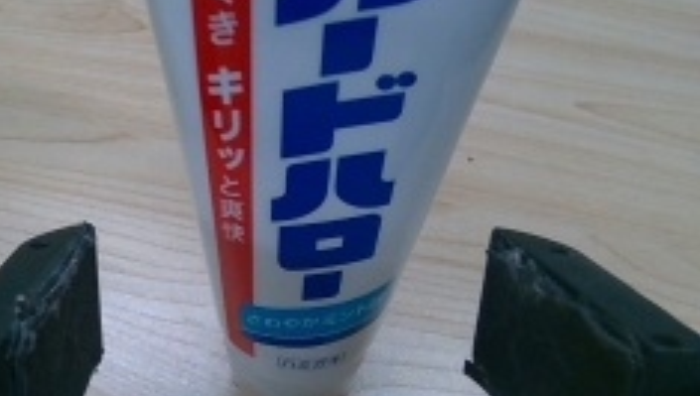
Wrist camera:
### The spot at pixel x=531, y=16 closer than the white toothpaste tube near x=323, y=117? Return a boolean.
false

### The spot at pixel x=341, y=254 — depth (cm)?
11.5

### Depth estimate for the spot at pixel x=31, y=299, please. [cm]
7.3

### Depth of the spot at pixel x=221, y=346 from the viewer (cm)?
17.7

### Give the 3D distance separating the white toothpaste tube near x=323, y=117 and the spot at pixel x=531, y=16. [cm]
22.4

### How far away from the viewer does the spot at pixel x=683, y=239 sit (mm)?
222

